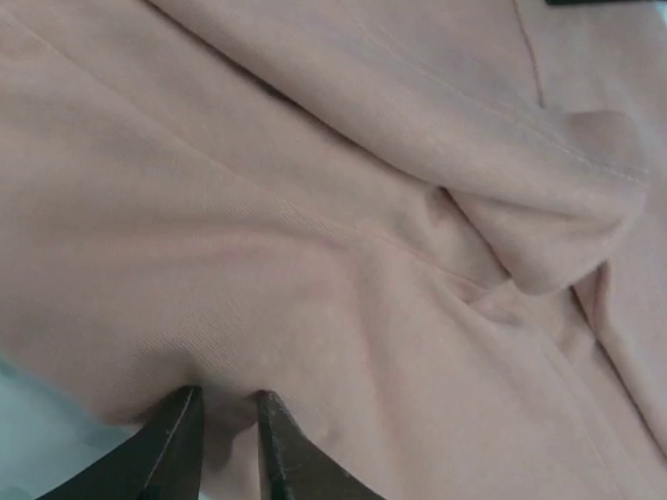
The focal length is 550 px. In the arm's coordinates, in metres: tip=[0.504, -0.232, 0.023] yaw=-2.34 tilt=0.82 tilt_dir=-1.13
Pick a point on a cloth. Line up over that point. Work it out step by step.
Cloth: at (392, 197)
Going straight down, the gripper lands at: (219, 392)
Error right in the picture: about 0.054 m
Error up in the picture: about 0.056 m
Picture right, in the arm's axes = (cos(yaw), sin(yaw)) = (cos(-2.34), sin(-2.34)) = (-0.696, -0.718)
Picture up, in the arm's axes = (-sin(yaw), cos(yaw)) = (0.718, -0.696)
Move = error right * picture right + error up * picture up = 0.054 * (-0.696, -0.718) + 0.056 * (0.718, -0.696) = (0.003, -0.078) m
Goal = tip + move = (0.504, -0.232) + (0.003, -0.078) = (0.507, -0.310) m
Distance to move = sqrt(0.003^2 + (-0.078)^2) = 0.078 m
Already lined up (within 0.02 m)? 0.078 >= 0.02, so no
